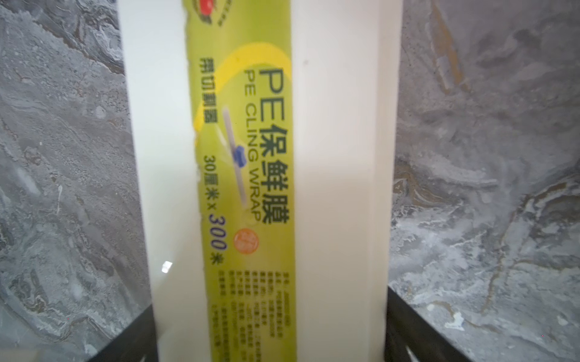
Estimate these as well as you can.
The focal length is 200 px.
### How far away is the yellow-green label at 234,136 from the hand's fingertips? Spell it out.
seven centimetres

